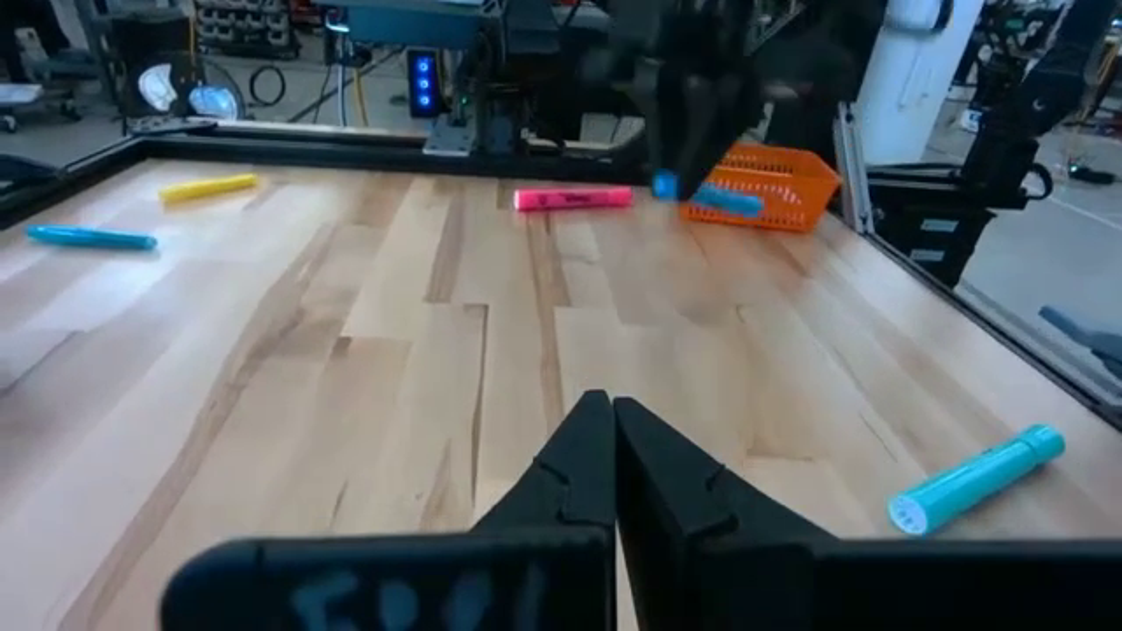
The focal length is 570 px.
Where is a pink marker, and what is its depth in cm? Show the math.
Pixel: (535, 200)
Edges: (514, 201), (631, 196)
Size in pixels = √((631 - 514)² + (201 - 196)²) = 117 px
Actual size ≈ 11.7 cm
Distance from the camera = focal length × actual size / size in pixels = 570 × 11.7 / 117 = 57.0 cm
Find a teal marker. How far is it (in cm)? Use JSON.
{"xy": [924, 507], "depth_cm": 23.7}
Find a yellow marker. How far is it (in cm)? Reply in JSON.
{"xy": [207, 186], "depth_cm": 50.2}
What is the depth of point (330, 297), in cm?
37.3
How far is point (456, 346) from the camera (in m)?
0.34
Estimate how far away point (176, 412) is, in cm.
26.9
